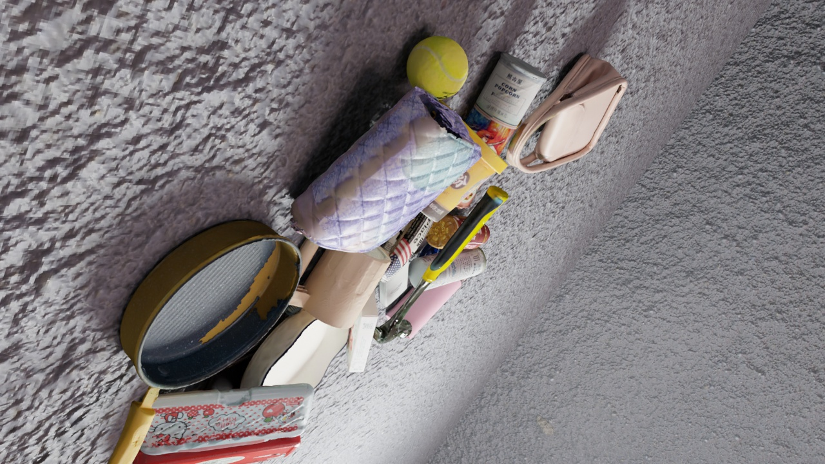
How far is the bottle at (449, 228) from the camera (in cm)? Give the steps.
Edges: (426, 235), (489, 235)
Actual span across the line of sight ≈ 10.9 cm
Span in pixels = 489 − 426 = 63 px
Focal length ≈ 590 px
Depth = focal length × actual span / span in pixels = 590 × 10.9 / 63 = 102.1 cm
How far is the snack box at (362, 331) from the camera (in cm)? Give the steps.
Edges: (375, 290), (355, 372)
Actual span across the line of sight ≈ 13.1 cm
Span in pixels = √((375 − 355)² + (372 − 290)²) = 84 px
Depth = focal length × actual span / span in pixels = 590 × 13.1 / 84 = 92.0 cm
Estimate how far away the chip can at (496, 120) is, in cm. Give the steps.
Edges: (539, 70), (457, 207)
Actual span across the line of sight ≈ 22.6 cm
Span in pixels = √((539 − 457)² + (207 − 70)²) = 160 px
Depth = focal length × actual span / span in pixels = 590 × 22.6 / 160 = 83.3 cm
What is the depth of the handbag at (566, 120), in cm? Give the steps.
Edges: (613, 67), (522, 172)
Actual span across the line of sight ≈ 24.8 cm
Span in pixels = √((613 − 522)² + (172 − 67)²) = 139 px
Depth = focal length × actual span / span in pixels = 590 × 24.8 / 139 = 105.3 cm
